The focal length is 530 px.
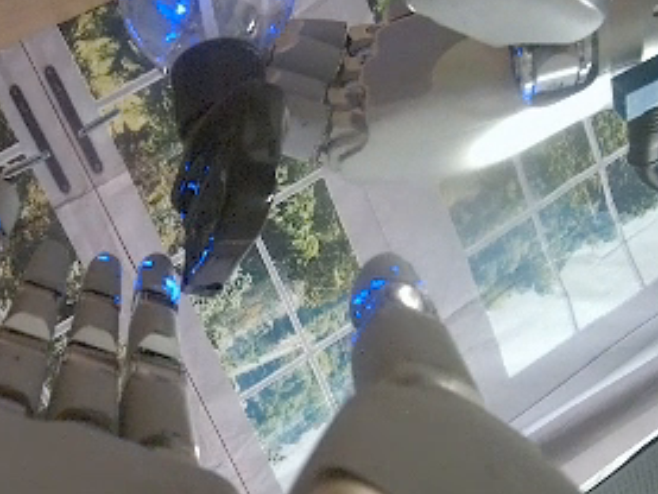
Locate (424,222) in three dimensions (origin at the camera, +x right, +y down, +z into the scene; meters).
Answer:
(0.118, -0.029, 0.814)

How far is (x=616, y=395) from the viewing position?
0.984m

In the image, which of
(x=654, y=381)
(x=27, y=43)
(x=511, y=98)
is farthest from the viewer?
(x=654, y=381)

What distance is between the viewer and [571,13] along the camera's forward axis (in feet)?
0.689

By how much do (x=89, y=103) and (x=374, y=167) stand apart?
462mm

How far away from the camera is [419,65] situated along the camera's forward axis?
238mm

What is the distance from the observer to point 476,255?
0.856m

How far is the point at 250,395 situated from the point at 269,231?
0.667ft

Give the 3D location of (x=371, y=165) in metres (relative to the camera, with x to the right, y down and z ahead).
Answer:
(0.015, -0.032, 0.250)

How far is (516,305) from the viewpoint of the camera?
0.894 meters

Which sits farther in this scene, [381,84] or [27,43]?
[27,43]

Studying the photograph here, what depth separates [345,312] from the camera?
760 millimetres

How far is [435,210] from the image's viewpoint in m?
0.822

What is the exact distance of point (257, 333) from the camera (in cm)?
70.2

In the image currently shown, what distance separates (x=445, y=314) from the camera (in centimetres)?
83.7

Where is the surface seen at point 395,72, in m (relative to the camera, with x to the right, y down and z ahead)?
(0.023, -0.065, 0.241)

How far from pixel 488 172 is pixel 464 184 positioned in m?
0.042

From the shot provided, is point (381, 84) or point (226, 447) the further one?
point (226, 447)

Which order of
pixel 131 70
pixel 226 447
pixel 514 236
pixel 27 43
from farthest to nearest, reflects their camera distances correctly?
1. pixel 514 236
2. pixel 226 447
3. pixel 131 70
4. pixel 27 43

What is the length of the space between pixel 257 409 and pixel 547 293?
1.549 ft

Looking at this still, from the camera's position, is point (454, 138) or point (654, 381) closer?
point (454, 138)

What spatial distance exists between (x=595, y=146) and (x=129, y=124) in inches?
27.09

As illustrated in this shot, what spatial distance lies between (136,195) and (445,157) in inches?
18.15
